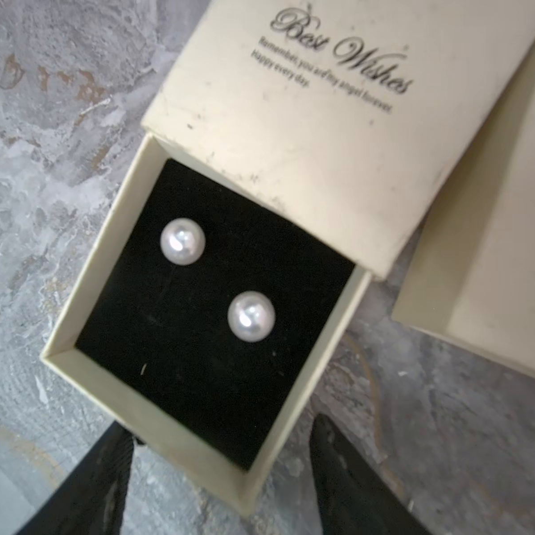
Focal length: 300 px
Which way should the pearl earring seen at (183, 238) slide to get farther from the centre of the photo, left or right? left
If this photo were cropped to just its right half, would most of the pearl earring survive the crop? no
